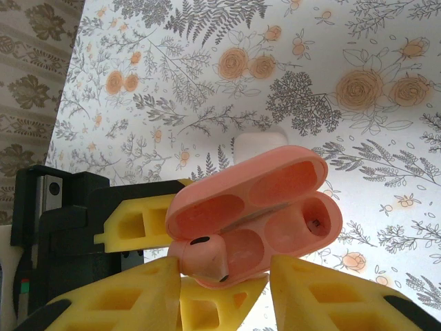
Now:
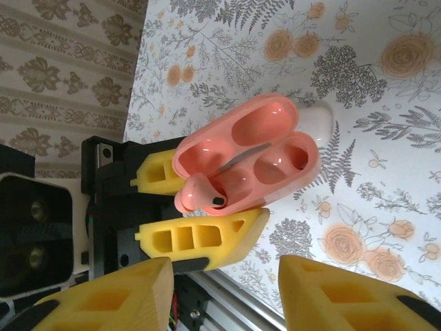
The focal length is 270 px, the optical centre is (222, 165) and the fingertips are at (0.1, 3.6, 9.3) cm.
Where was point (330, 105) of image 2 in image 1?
[285, 131]
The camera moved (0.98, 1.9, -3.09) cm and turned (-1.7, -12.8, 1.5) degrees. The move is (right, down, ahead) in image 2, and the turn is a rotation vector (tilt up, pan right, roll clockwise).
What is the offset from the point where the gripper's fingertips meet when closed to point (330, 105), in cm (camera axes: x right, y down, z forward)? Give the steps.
In image 1: (285, 131)
Lens distortion: small
Without the rotation = (285, 131) rotated by (1.7, 12.8, -1.5) degrees = (353, 117)
Parallax in x = 353 - 330 = 23 px
Pixels from centre = 353 - 222 = 131 px
Depth = (focal length × move right - pixels from centre × move ahead) / parallax = (270 × 0.98 - 131 × (-3.09)) / 23 = (264.6 - (-404.79)) / 23 = 669.39 / 23 = 29.1 cm
Right of the camera = (x - centre x) × depth / focal length = (330 - 222) × 29.1 / 270 = 11.6 cm
Down from the camera = (y - centre y) × depth / focal length = (105 - 165) × 29.1 / 270 = -6.5 cm
Offset = (right, down, depth) - fingertips = (11.6, -6.5, 29.1) - (0.1, 3.6, 9.3) = (11.5, -10.1, 19.8) cm
Between the fingers? no
